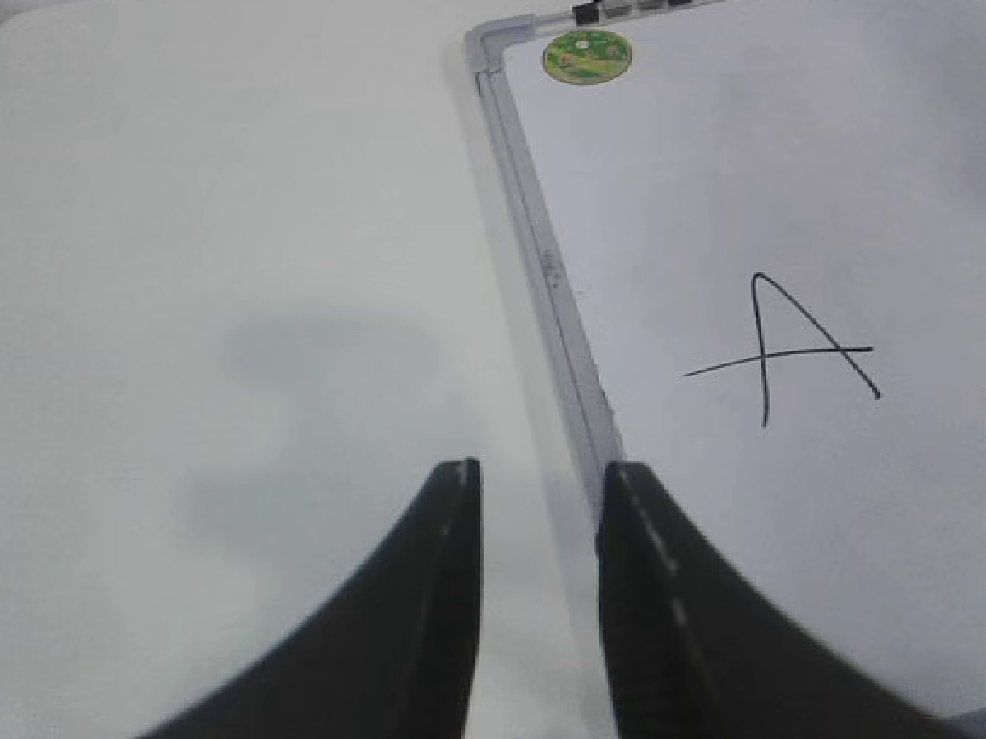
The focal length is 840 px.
[INFO] fingertips to the thin black curved stroke along approach axis: 9.9 in
[INFO] required lateral move for the thin black curved stroke: right
